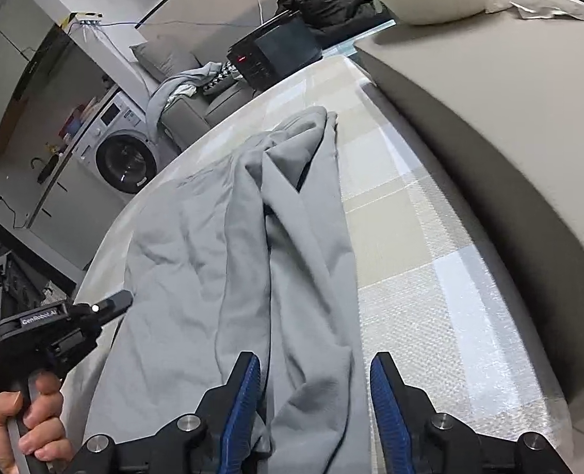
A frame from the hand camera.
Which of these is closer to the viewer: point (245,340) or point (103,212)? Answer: point (245,340)
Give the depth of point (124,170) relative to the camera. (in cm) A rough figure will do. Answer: 214
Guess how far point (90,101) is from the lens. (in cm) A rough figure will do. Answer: 198
